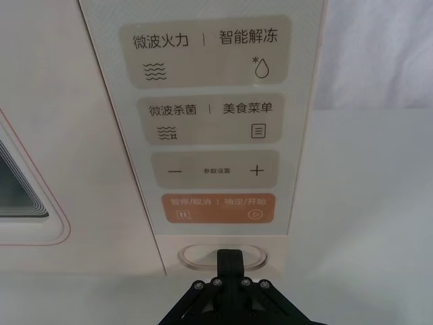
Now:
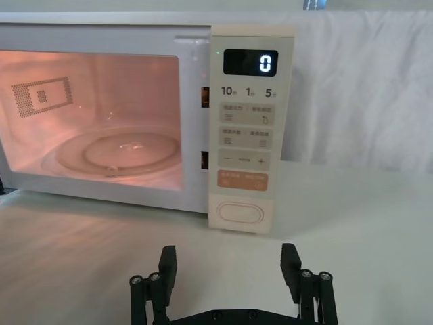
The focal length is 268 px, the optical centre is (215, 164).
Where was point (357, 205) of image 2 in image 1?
[403, 180]
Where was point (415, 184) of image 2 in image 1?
out of view
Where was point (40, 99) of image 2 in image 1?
out of view
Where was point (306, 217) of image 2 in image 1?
[332, 216]
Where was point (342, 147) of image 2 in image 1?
[356, 80]
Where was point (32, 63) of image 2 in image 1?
out of view
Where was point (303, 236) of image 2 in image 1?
[335, 261]
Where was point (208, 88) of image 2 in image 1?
out of view
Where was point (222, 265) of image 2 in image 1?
out of view
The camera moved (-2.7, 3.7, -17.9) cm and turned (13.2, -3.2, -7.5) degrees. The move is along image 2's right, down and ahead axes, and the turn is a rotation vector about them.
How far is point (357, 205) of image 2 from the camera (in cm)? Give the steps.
Match in image 1: (403, 180)
Lens distortion: small
Without the rotation = (403, 180) rotated by (-13.2, 3.2, 7.5) degrees = (429, 275)
Shift in x = 429 − 357 = 72 px
Pixels from centre = 429 − 215 = 214 px
Depth = (focal length × move right − pixels from centre × move ahead) / shift = (268 × (-2.7) − 214 × (-17.9)) / 72 = (-723.6 − (-3830.6)) / 72 = 3107 / 72 = 43.2 cm
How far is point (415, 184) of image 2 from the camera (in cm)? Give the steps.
Match in image 1: out of view, so can't triangulate
Estimated depth ≈ 49.6 cm
